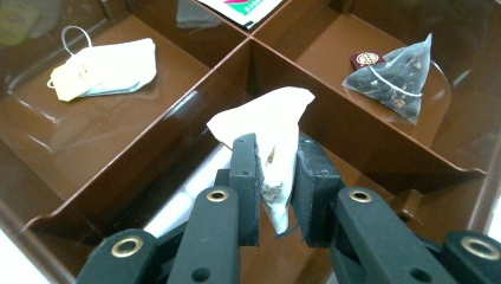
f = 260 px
For a two-finger grasp, how wide is the yellow tag? (in meters) Tell me briefly.
Looks like 0.02 meters.
For my depth test, please say which of the white paper tea bag at pixel (x=278, y=121) and the yellow tag is the farther object. Tell me briefly.
The yellow tag is the farther one.
Estimate the distance from the camera to the pyramid tea bag at pixel (x=396, y=81). (in meters) Tell me briefly.
About 0.17 meters.
